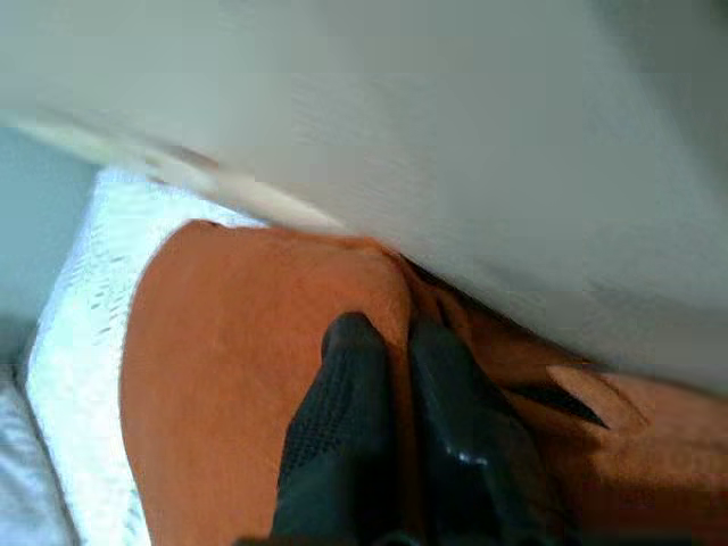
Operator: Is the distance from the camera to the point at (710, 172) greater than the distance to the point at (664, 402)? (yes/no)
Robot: No
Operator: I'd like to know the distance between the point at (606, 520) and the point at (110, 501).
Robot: 0.516 m
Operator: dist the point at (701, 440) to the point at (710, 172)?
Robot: 0.044 m
